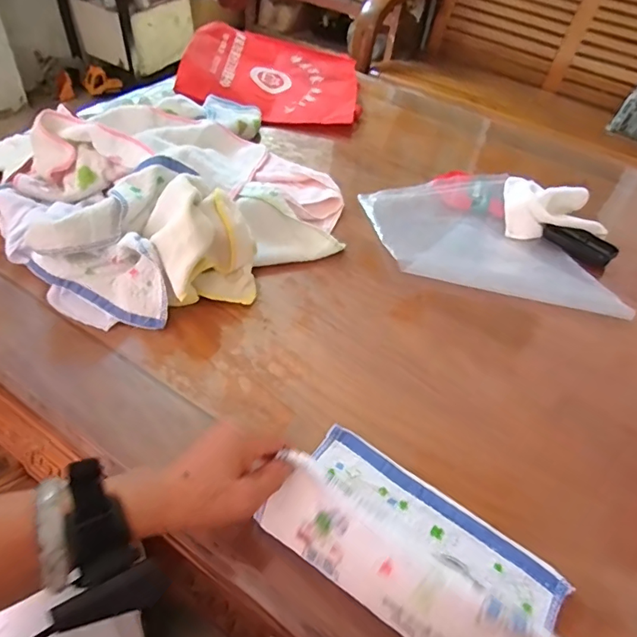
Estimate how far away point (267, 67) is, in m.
1.000
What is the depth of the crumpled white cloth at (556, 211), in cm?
78.0
